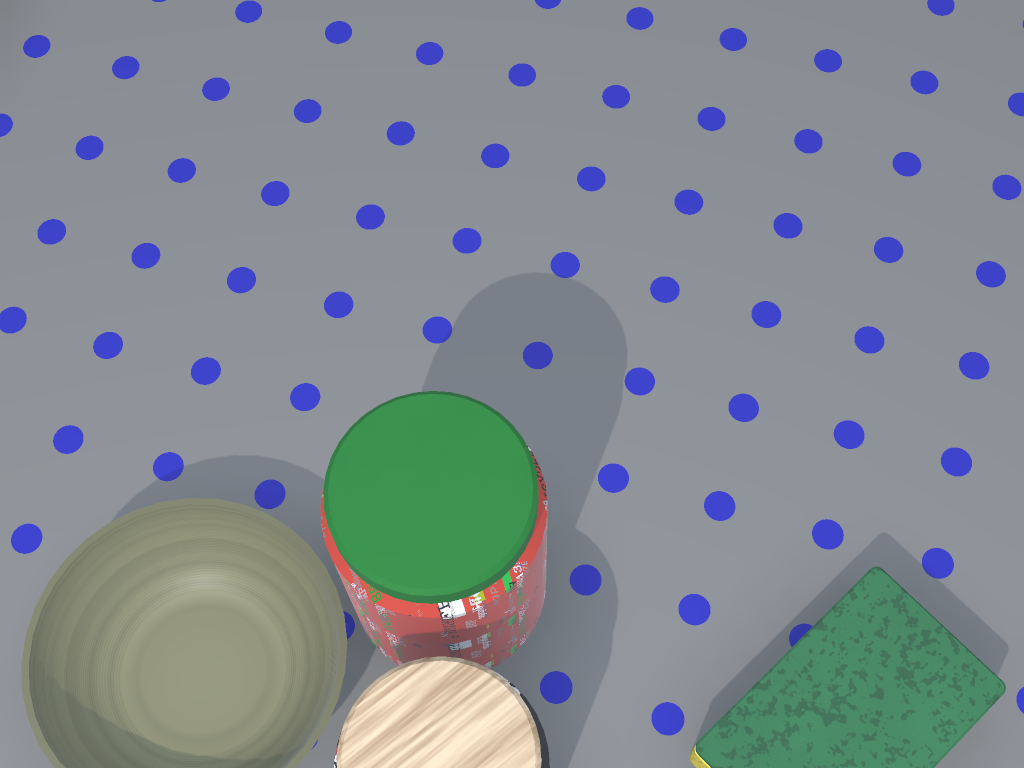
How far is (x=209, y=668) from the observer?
2.151 ft

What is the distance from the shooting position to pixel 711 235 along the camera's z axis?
73.7 centimetres

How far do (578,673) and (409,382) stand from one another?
157 millimetres

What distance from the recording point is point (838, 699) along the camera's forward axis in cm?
61.9

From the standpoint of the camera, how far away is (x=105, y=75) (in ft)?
2.553

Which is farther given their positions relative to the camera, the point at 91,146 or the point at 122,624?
the point at 91,146

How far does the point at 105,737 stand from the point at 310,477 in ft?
0.471

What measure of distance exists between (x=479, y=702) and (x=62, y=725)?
0.195m

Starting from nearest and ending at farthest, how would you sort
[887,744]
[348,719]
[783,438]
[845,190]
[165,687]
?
[348,719], [887,744], [165,687], [783,438], [845,190]

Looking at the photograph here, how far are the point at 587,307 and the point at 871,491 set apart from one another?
6.20 inches

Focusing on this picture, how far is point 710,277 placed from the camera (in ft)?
2.390

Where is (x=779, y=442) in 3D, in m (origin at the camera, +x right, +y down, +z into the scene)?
(0.123, 0.027, 0.696)

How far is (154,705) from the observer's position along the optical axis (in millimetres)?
650

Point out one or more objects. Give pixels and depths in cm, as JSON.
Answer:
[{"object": "jar", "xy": [438, 528], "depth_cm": 54.2}]

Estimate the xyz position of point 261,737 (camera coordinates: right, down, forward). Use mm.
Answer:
(-106, 150, 641)

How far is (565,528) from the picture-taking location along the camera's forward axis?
26.83 inches

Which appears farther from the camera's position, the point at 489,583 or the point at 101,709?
the point at 101,709

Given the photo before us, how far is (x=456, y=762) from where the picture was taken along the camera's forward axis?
533 mm
